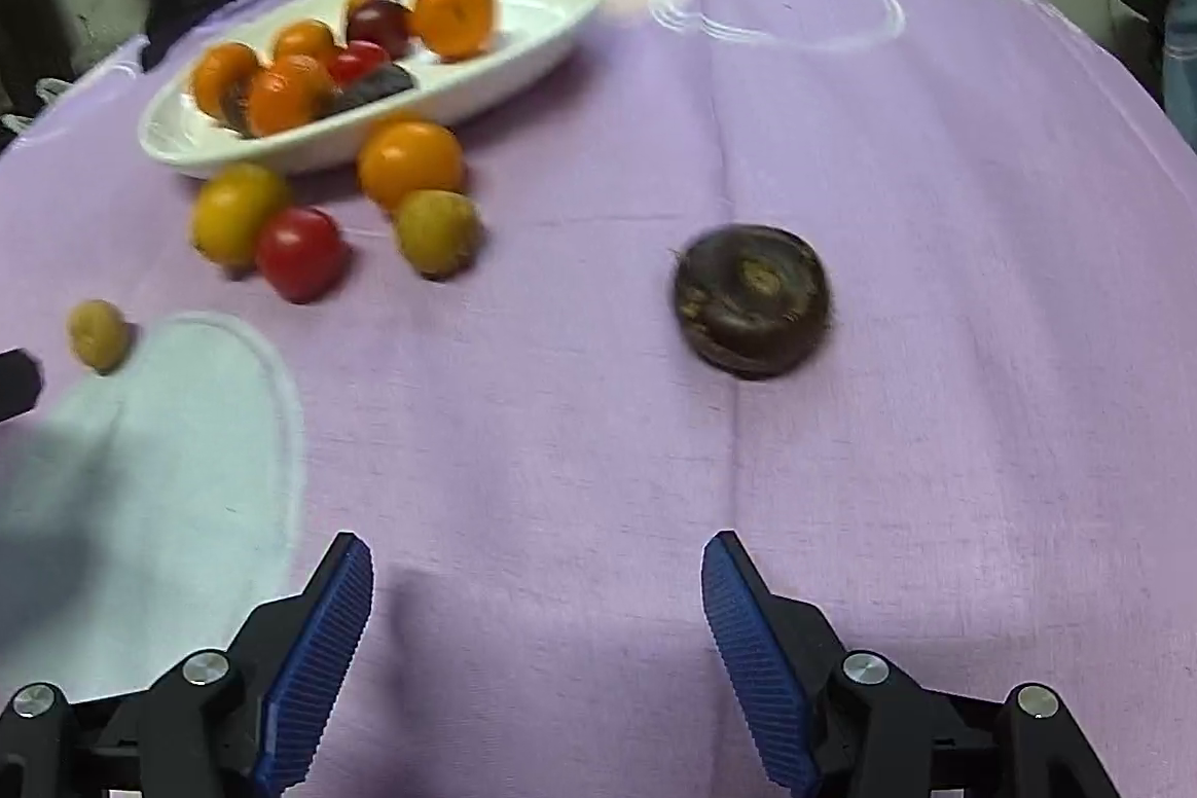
To slide the red tomato at pixel (304, 254) away from the dark wrinkled fruit at pixel (750, 287), which way should I push it, right or left, from the camera's view?
left
To centre the red tomato at pixel (304, 254) in the photo, should the camera be panned right or left?
left
Knock the small yellow fruit at pixel (435, 226) into the dark wrinkled fruit at pixel (750, 287): which way does the dark wrinkled fruit at pixel (750, 287) go on camera, left or right?
right
